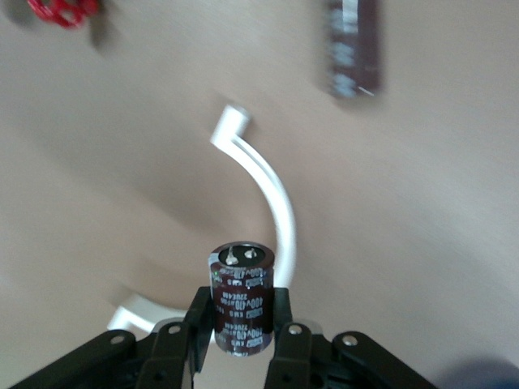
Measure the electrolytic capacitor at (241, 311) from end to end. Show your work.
Actual span ≈ 5.2 cm
Edges: (241, 241), (241, 355)
Apparent span = 355 − 241 = 114 px
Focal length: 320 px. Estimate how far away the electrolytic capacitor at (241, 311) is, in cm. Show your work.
Depth = focal length × actual span ÷ apparent span = 320 × 5.2 ÷ 114 = 14.6 cm
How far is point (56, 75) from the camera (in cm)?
21.6
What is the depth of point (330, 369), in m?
0.106
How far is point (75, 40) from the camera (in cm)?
20.8
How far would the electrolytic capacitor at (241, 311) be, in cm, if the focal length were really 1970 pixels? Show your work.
Depth = focal length × actual span ÷ apparent span = 1970 × 5.2 ÷ 114 = 89.9 cm
